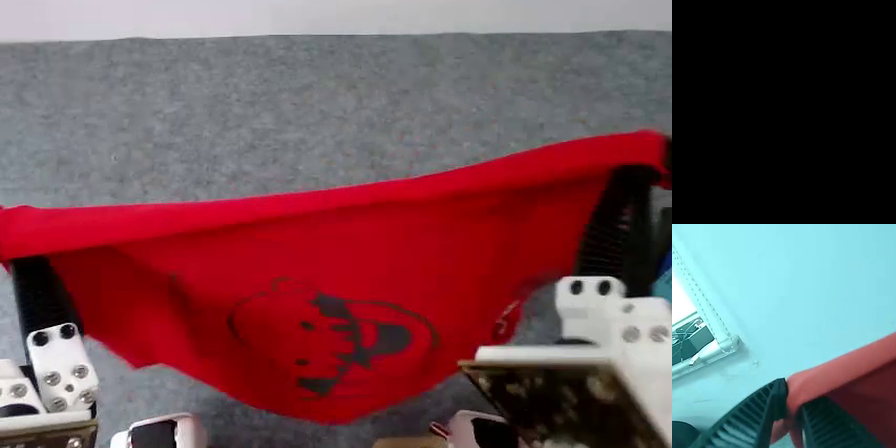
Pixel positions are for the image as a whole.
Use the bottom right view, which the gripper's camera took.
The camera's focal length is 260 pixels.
Operator: Which of the two, the spot at pixel [712, 381] or the blind at [689, 290], is further from the camera?
Robot: the spot at pixel [712, 381]
Operator: How far into the scene is the spot at pixel [810, 387], counting from the camera? No need to be exact. Spell it out.
Robot: twelve centimetres
Operator: Camera-to-spot at pixel [894, 270] range? No need to be exact. Spell it out.
Robot: fifty-one centimetres
Operator: What's the z-distance of the spot at pixel [797, 364] from the camera? No need to be exact. Spell it out.
Robot: sixty-six centimetres
